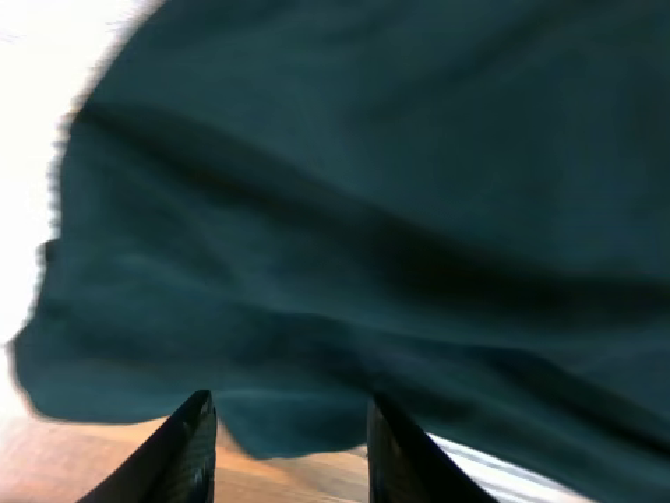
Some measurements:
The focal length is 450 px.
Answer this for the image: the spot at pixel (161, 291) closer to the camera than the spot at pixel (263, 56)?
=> No
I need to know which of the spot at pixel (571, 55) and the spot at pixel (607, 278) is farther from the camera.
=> spot at pixel (607, 278)
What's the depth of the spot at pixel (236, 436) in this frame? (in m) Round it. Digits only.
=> 0.22
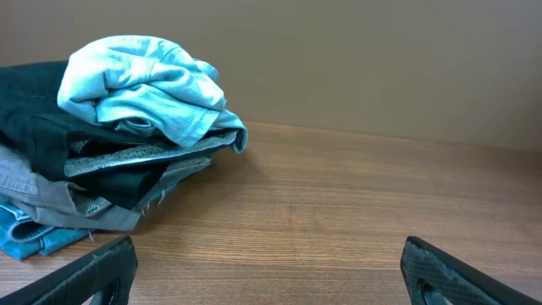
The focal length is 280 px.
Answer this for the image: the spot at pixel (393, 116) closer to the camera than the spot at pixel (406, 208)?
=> No
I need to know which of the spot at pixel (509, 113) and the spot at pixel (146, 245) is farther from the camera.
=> spot at pixel (509, 113)
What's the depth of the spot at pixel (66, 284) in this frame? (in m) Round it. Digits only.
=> 0.06
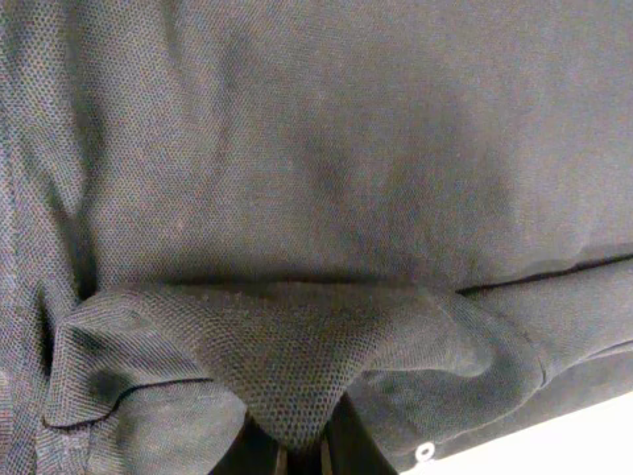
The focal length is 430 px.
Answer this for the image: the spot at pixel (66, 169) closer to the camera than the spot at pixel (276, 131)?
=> Yes
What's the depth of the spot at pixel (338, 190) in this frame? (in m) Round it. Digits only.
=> 0.15
